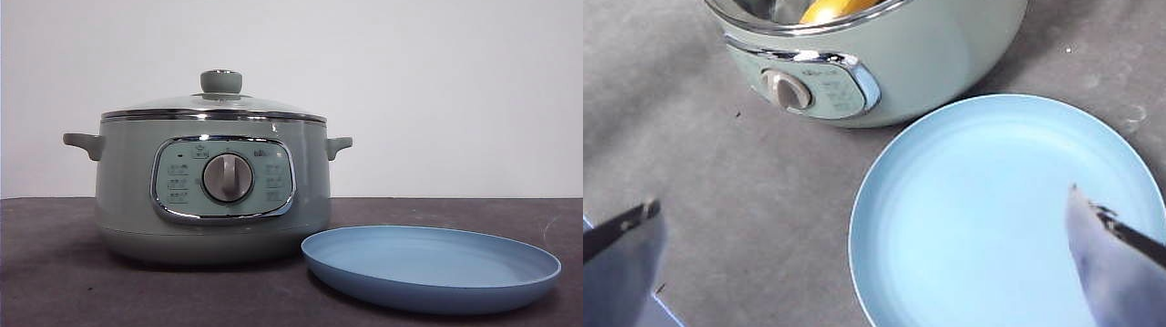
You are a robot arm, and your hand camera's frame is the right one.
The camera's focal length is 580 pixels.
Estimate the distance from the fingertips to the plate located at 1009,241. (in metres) The gap is 0.273 metres.
